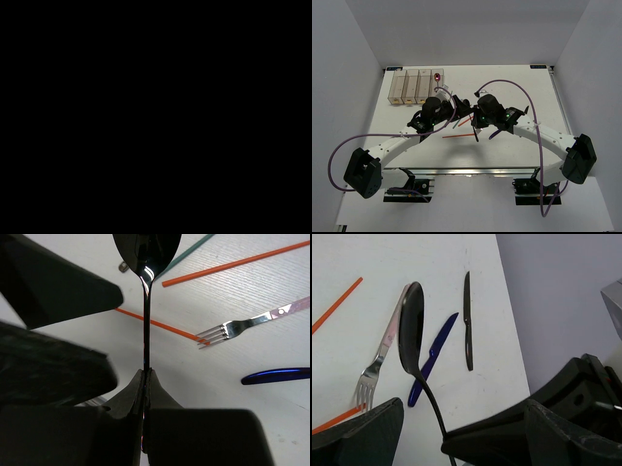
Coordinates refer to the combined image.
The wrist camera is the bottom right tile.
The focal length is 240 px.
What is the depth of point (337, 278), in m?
0.291
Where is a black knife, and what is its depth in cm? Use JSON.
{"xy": [468, 320], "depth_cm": 49.8}
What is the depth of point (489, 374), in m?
0.551
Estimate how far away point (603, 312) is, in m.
0.610
